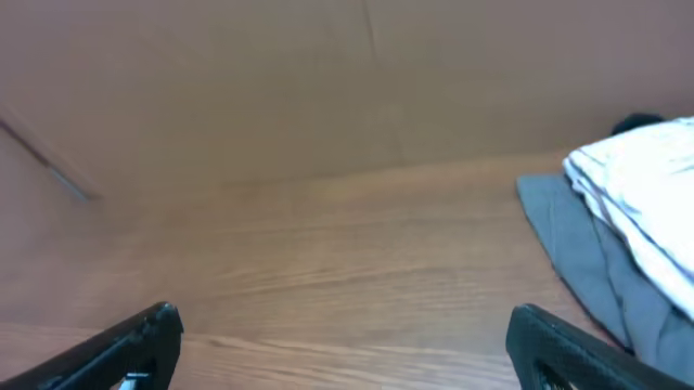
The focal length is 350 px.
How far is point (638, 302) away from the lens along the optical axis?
1.108ft

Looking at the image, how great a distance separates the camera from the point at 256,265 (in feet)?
1.947

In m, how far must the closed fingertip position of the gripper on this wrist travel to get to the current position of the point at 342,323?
0.391

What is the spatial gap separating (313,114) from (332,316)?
370 millimetres

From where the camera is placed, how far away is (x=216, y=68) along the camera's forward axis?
634 mm

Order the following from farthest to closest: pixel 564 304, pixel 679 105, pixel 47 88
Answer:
pixel 47 88 > pixel 679 105 > pixel 564 304

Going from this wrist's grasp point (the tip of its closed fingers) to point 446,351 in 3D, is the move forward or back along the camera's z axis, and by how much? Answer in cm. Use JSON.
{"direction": "forward", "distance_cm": 30.1}

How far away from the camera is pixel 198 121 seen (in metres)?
0.721

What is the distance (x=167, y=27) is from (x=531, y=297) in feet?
2.266

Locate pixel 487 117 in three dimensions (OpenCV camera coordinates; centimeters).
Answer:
(24.7, -13.1, 60.5)

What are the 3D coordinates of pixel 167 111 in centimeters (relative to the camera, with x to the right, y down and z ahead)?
(-36.2, -16.9, 71.8)

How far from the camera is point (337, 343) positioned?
1.441 ft

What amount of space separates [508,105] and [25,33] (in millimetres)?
885

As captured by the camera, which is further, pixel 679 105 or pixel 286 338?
pixel 679 105

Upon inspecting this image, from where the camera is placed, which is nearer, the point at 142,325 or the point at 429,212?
the point at 142,325

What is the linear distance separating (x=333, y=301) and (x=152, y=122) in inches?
21.97

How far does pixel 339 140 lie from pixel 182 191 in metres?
0.449

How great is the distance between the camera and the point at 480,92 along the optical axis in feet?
1.896

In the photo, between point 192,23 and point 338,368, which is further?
point 192,23

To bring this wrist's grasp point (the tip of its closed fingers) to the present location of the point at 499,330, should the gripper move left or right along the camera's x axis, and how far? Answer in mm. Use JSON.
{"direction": "right", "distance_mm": 177}

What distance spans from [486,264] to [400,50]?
1.145 feet

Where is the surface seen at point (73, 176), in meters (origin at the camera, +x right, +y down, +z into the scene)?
(-0.715, -0.046, 0.920)

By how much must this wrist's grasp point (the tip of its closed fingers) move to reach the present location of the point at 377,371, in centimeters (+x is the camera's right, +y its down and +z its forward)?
(3.9, 16.8, 30.5)

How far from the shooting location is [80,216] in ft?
3.047

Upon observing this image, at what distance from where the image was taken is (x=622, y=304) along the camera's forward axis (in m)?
0.346

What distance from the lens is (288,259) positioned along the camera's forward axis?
1.916ft

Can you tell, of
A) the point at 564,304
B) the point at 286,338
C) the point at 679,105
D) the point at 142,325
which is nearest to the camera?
the point at 142,325
